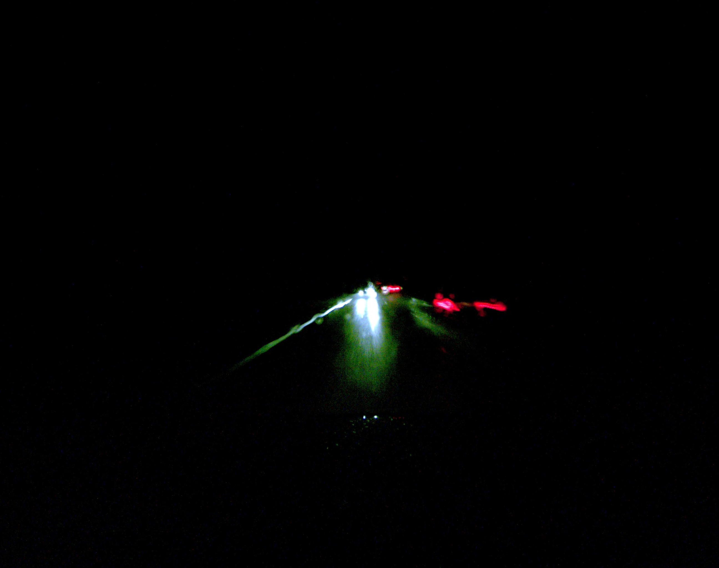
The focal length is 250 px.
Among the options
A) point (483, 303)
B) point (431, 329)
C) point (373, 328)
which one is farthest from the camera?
point (373, 328)

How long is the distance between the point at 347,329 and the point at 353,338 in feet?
4.99

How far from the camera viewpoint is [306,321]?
11386 millimetres

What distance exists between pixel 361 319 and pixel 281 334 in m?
4.98

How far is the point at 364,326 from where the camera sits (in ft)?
33.6

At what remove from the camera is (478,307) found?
626cm

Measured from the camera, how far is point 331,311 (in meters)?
16.6

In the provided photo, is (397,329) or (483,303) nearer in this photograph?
(483,303)

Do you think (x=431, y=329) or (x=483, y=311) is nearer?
(x=483, y=311)

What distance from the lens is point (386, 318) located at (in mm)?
12345

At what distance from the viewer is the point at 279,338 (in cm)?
764

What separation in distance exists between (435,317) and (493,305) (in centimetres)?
216

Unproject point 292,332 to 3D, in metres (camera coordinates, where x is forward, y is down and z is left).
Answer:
(8.93, 1.60, 2.41)

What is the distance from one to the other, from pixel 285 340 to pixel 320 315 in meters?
5.70

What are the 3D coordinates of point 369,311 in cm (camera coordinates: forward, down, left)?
(1591, 154, -56)

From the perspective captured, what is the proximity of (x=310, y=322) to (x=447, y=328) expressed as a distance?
6.22 meters

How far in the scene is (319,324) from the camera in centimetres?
1127

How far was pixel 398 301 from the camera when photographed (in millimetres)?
24633

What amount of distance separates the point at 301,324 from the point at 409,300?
17126 millimetres

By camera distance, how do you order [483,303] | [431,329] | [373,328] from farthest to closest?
1. [373,328]
2. [431,329]
3. [483,303]

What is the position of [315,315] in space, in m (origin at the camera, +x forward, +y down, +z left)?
(13.10, 1.46, 2.37)

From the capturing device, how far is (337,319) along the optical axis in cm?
1269
